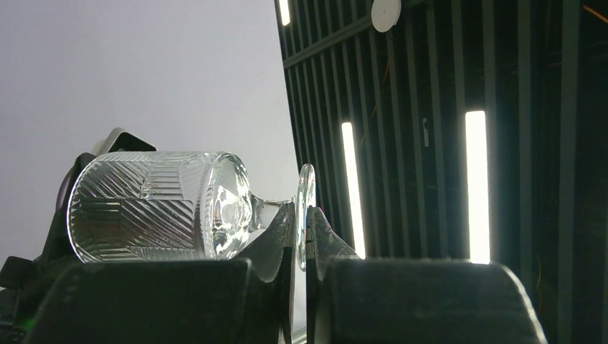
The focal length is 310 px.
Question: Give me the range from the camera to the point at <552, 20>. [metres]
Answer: 1.312 metres

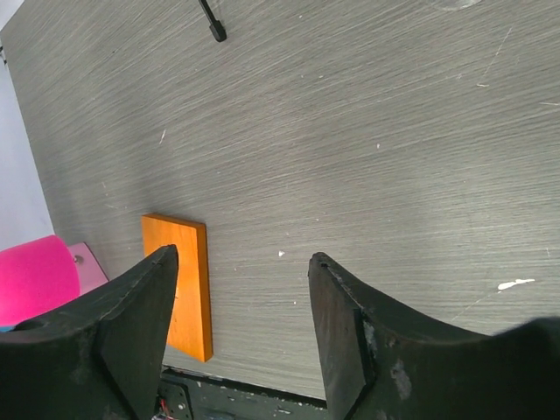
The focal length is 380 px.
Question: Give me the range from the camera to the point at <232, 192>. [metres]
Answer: 0.482 metres

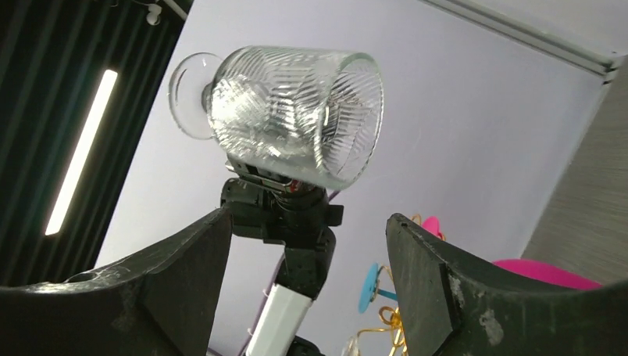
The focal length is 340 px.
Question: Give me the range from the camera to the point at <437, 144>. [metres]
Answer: 0.807 metres

